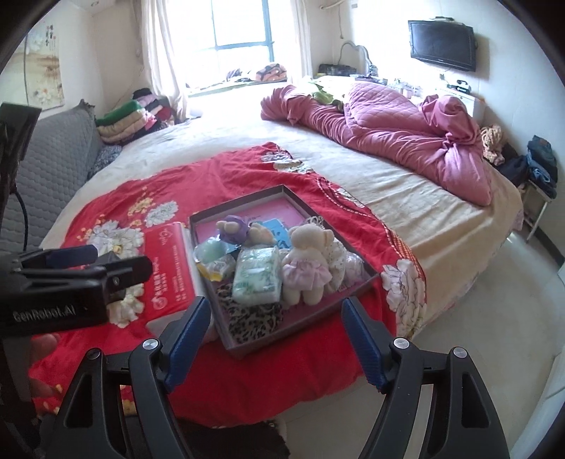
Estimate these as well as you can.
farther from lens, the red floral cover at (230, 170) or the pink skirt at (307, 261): The red floral cover
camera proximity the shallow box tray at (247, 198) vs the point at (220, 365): The point at (220, 365)
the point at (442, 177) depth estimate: 495 mm
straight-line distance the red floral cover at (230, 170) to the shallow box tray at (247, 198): 202 mm
